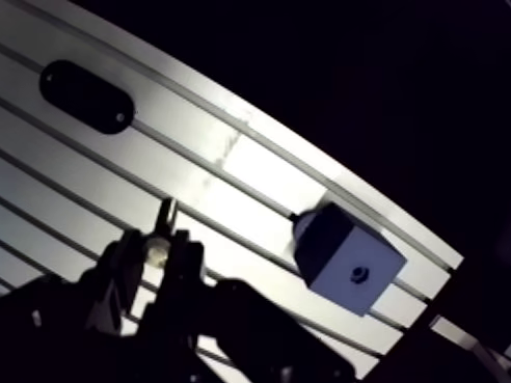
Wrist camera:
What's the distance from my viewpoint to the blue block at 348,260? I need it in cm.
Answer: ~35.5 cm
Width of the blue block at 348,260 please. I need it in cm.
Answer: ~7.8 cm
